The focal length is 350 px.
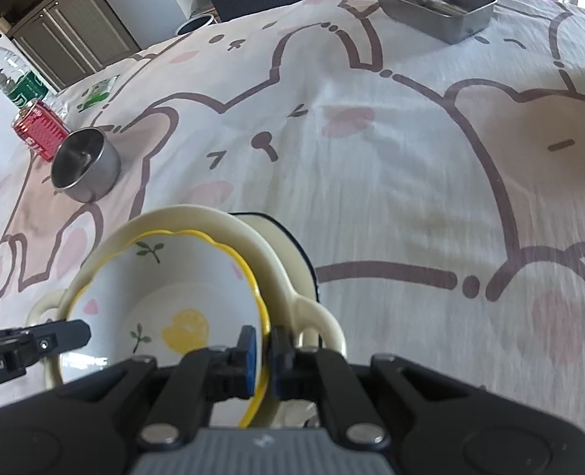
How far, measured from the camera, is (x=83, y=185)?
0.313 metres

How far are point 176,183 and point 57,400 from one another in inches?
11.11

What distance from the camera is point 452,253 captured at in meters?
0.216

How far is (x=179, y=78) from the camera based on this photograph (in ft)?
1.387

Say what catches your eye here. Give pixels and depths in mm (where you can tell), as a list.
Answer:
- cream two-handled bowl [216, 223]: 177 mm
- round steel bowl [86, 163]
- rectangular steel tray [434, 9]

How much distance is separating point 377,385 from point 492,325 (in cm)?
15.1

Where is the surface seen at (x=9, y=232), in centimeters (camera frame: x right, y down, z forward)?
(-41.7, -1.3, 38.9)

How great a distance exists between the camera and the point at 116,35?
6.143ft

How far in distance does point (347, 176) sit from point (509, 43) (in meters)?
0.282

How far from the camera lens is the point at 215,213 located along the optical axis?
7.04 inches

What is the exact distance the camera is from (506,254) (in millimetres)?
204

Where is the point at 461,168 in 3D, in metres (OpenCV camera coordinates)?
(0.132, -0.054, 0.244)

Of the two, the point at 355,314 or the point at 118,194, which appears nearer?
the point at 355,314

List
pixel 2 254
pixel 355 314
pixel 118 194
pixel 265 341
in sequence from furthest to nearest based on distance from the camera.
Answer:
pixel 2 254 → pixel 118 194 → pixel 355 314 → pixel 265 341

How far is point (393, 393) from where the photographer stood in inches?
2.76

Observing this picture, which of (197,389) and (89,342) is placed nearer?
(197,389)

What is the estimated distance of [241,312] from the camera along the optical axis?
0.166 metres

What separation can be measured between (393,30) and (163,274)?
375 mm
